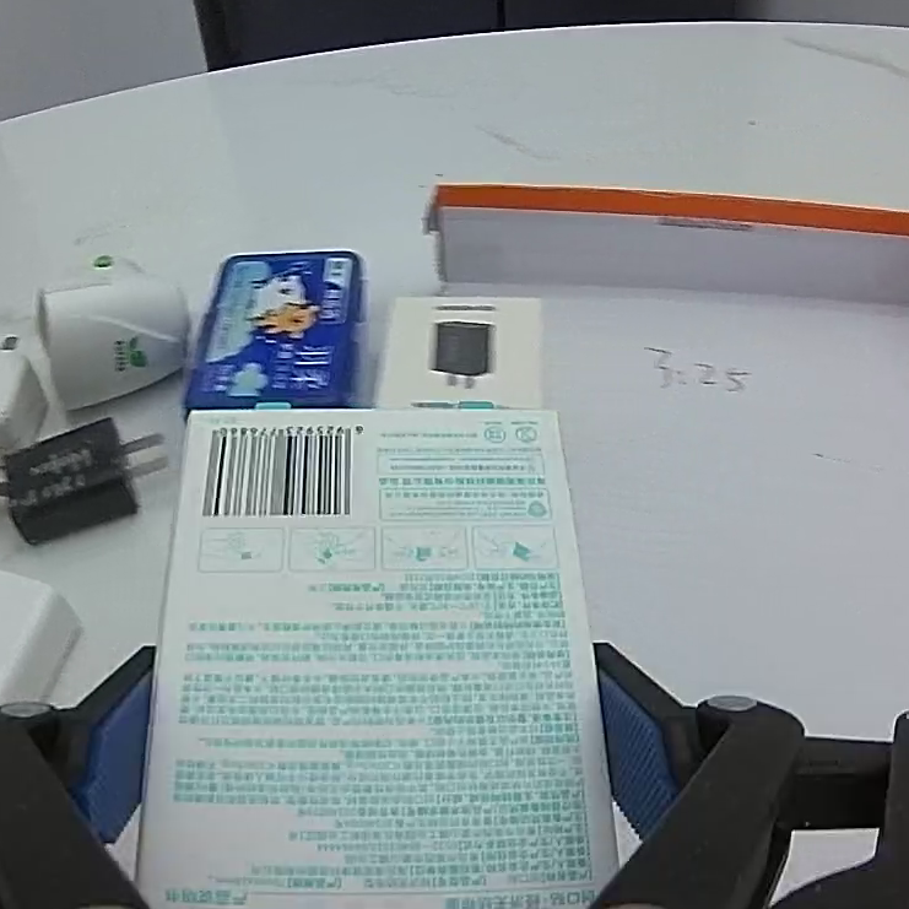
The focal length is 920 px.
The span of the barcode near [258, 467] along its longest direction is 2.3cm.
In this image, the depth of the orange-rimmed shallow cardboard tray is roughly 29.6cm.
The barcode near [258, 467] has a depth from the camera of 14.7cm.
